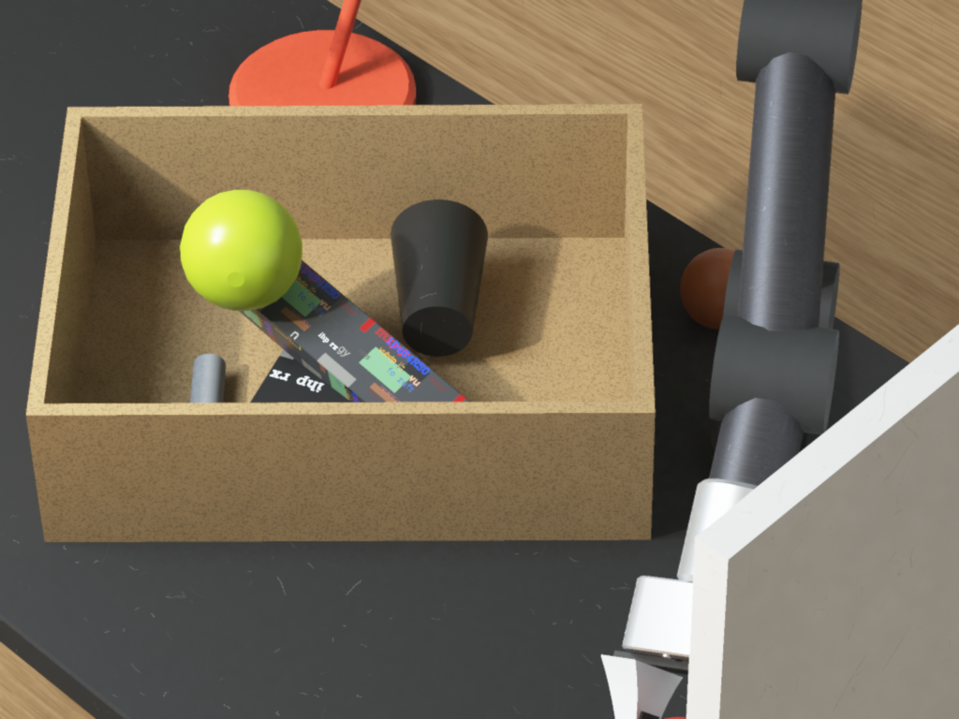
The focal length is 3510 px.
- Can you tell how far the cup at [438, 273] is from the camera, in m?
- ~2.40 meters
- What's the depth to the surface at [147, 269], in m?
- ~2.50 meters
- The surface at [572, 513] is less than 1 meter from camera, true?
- no
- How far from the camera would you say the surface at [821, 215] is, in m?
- ~2.05 meters
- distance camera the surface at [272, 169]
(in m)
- ~2.47 meters
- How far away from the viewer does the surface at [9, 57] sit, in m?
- ~2.67 meters
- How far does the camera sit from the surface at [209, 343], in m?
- ~2.45 meters
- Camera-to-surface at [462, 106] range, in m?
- ~2.44 meters
